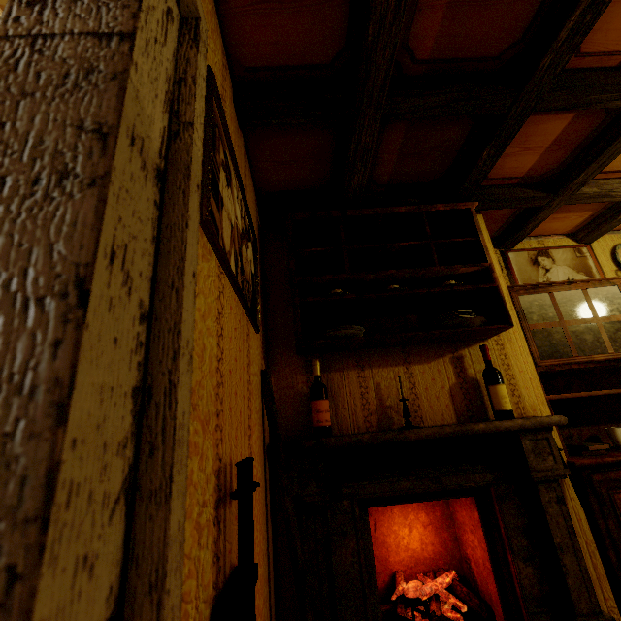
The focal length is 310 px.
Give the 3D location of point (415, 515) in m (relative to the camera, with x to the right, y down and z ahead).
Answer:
(0.76, 1.48, 2.24)

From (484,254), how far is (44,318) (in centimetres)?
235

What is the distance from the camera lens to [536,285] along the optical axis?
8.09ft

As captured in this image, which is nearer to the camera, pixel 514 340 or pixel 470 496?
pixel 470 496

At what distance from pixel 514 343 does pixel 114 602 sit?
2.50 metres

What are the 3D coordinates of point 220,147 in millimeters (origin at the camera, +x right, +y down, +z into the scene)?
(-321, -585, 1111)

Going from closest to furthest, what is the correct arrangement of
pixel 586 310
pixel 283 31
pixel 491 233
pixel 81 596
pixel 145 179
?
pixel 81 596 < pixel 145 179 < pixel 283 31 < pixel 586 310 < pixel 491 233

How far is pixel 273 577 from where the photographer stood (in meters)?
1.61

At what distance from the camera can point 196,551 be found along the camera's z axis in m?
0.60

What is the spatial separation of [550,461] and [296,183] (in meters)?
2.34

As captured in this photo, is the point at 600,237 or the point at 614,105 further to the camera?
the point at 600,237

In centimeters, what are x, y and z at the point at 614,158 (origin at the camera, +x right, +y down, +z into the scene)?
(206, -103, 210)

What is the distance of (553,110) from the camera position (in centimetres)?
173

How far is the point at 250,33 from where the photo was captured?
137 centimetres

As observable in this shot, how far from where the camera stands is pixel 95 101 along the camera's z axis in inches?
17.3

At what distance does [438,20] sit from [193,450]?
1923mm

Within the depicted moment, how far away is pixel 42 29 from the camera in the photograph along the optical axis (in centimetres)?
50

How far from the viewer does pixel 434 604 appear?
72.2 inches

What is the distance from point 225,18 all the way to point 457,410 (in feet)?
7.90

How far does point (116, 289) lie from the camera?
0.39 metres

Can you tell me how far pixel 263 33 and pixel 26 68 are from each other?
1270 mm

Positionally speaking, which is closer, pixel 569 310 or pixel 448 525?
pixel 448 525

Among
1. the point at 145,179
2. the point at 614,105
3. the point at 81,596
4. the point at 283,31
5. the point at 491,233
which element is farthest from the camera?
the point at 491,233
